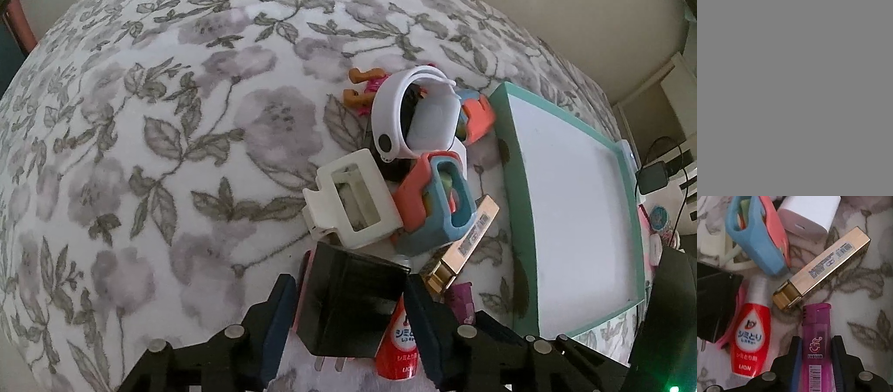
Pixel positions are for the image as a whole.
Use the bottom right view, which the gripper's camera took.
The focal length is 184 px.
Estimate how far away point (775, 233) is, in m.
0.11
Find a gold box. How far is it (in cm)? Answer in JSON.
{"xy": [823, 270], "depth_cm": 12.2}
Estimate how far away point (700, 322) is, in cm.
10.5
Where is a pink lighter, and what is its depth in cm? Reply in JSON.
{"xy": [815, 357], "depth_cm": 10.7}
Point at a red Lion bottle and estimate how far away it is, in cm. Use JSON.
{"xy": [751, 340], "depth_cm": 11.7}
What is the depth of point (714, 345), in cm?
13.8
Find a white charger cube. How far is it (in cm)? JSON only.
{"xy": [808, 209], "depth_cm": 12.5}
